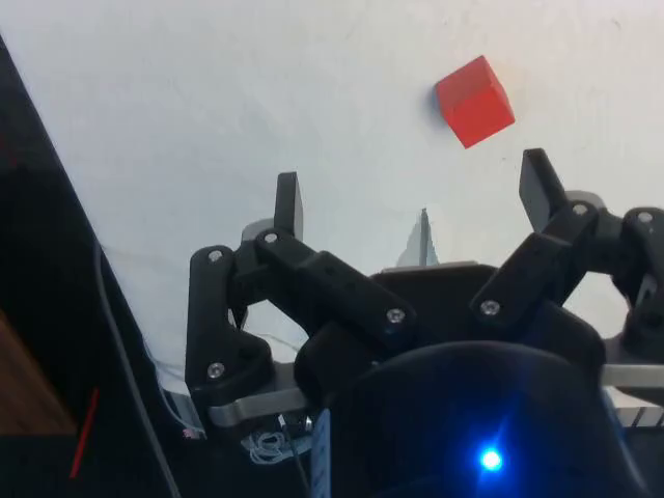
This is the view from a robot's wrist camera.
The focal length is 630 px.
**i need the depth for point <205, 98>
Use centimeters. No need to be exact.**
60

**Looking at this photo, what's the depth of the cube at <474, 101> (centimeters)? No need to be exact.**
55

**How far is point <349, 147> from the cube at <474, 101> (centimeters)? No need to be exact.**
15

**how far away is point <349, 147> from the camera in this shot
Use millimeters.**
645

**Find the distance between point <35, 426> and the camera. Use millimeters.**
1127

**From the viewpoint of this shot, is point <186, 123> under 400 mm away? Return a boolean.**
False

